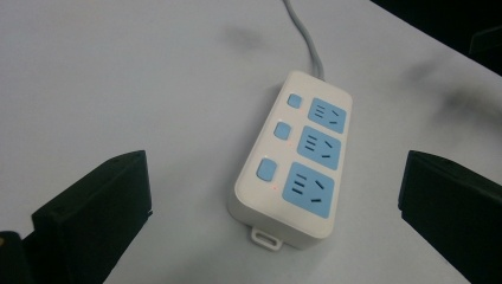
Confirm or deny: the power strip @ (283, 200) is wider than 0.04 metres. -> yep
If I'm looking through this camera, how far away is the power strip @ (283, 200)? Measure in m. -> 0.169 metres
